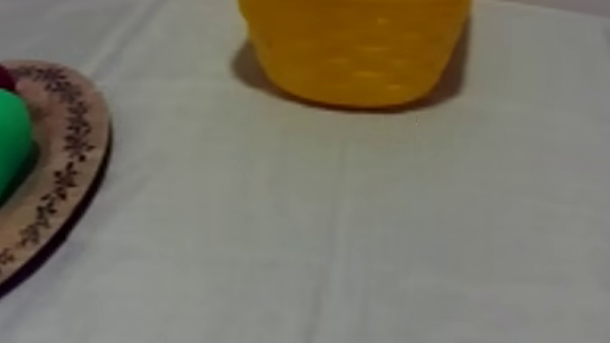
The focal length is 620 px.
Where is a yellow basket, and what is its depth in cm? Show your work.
Location: (351, 59)
Edge pixels: (247, 27), (464, 27)
Size in pixels = 464 - 247 = 217 px
Physical size ≈ 15.1 cm
Distance from the camera = focal length × physical size / size in pixels = 620 × 15.1 / 217 = 43.1 cm
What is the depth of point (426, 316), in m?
0.319
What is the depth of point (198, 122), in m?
0.432
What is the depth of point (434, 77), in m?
0.438
